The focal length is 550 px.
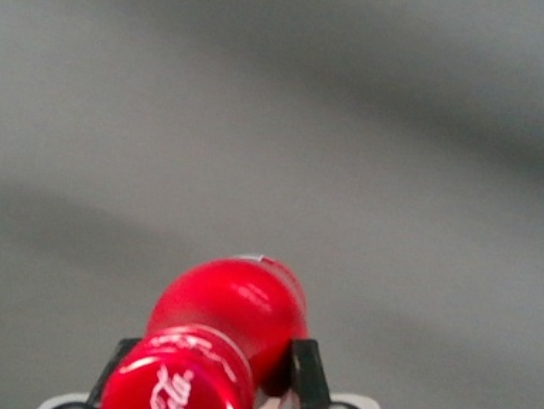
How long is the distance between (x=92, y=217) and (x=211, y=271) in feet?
1.258

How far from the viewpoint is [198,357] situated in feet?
0.335

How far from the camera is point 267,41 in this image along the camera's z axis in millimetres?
500

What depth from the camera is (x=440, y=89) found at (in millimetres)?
510

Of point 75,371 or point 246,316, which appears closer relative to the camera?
point 246,316

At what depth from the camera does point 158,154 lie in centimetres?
50.6

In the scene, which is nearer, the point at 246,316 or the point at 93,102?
the point at 246,316

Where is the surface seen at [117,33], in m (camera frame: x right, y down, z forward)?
(-0.144, -0.160, 0.494)

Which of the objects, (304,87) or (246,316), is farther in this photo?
(304,87)

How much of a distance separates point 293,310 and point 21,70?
443 millimetres

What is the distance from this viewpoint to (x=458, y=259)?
0.526m

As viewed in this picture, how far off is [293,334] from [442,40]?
1.402ft

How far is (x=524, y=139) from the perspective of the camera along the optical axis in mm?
517

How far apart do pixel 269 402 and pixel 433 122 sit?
16.49 inches

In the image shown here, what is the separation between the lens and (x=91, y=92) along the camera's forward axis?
1.635 feet

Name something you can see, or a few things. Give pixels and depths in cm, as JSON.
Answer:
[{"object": "bottle", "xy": [204, 370], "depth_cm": 10.1}]

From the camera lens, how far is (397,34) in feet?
1.653

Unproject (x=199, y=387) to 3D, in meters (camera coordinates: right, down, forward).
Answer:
(-0.013, 0.033, 0.100)
